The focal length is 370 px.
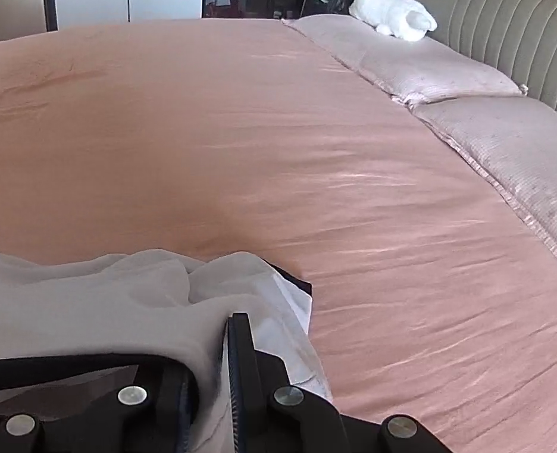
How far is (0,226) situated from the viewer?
30.9 centimetres

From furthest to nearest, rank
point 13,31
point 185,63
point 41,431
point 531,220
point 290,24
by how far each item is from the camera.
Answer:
point 13,31
point 290,24
point 185,63
point 531,220
point 41,431

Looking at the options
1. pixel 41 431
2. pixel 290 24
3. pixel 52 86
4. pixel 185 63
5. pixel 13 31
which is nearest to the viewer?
pixel 41 431

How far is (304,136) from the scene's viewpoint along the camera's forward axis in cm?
52.5

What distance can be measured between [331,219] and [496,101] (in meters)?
0.58

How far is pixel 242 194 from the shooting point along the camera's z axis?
1.316 feet

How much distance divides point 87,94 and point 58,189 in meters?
0.28

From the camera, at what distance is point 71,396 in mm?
128

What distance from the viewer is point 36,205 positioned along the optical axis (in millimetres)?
340

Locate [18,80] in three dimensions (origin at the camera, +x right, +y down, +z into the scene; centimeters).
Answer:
(-53.1, -31.6, 60.3)

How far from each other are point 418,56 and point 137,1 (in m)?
1.45

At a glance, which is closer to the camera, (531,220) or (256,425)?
(256,425)

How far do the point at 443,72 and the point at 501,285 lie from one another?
1.990 ft

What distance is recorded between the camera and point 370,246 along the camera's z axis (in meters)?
0.37

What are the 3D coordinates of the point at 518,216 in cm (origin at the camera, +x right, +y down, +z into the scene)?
(35.9, -1.6, 47.3)

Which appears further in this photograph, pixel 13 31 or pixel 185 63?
pixel 13 31

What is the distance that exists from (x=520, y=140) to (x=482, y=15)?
54.7 cm

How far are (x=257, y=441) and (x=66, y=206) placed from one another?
14.09 inches

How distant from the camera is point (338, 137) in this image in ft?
1.78

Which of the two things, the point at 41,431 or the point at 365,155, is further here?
the point at 365,155

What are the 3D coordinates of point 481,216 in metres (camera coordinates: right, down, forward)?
(0.276, -0.014, 0.453)

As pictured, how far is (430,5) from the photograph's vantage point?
995mm

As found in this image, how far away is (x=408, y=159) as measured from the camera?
0.53 m
